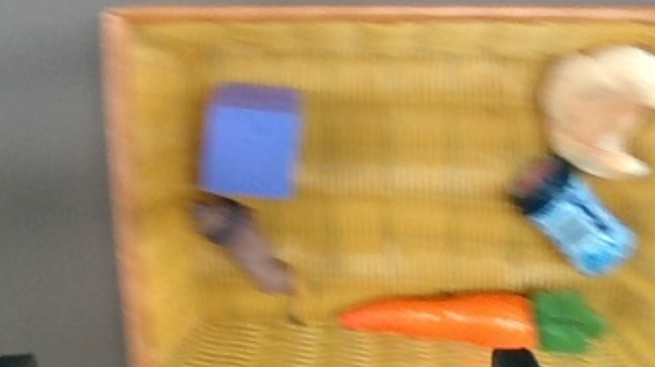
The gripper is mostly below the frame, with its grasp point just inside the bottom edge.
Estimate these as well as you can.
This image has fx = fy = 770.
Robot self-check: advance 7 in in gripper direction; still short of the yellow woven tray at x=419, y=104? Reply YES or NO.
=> YES.
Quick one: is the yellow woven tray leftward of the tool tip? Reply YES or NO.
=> NO.
